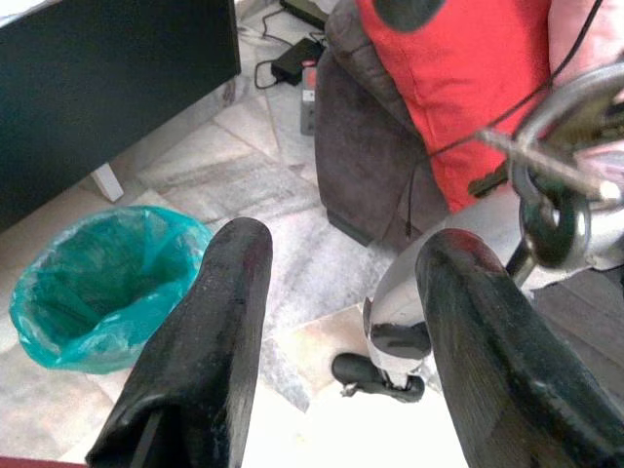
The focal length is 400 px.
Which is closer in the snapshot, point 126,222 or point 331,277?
point 126,222

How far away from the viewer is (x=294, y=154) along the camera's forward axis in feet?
3.53

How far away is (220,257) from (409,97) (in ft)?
1.54

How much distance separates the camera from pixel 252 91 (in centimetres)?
119.5

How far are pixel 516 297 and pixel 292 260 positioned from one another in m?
0.85

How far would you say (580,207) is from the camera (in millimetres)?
85

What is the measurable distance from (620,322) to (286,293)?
0.59 metres

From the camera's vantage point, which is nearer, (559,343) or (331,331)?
(559,343)

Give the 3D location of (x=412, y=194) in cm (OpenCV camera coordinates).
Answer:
(16.6, -7.0, 65.5)

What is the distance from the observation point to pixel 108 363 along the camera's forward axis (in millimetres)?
552

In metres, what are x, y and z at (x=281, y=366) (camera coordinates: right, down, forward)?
(-0.067, 0.265, 0.790)

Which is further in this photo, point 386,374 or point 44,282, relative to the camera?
point 386,374

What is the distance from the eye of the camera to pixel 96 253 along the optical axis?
2.230 feet

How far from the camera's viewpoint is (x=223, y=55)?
0.85 meters

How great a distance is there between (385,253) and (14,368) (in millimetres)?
801

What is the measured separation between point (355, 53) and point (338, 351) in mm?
566

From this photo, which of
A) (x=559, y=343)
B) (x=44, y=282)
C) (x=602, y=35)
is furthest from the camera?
(x=44, y=282)

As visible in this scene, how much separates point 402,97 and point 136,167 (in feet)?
2.49

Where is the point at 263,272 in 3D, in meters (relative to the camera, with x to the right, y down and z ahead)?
(-0.013, 0.009, 0.097)

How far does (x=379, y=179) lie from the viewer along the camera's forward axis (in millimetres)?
705

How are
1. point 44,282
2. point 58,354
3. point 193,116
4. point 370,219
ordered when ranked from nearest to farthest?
point 58,354 < point 44,282 < point 370,219 < point 193,116

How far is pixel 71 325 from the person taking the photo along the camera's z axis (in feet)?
2.02

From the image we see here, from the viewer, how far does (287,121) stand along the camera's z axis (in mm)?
1138
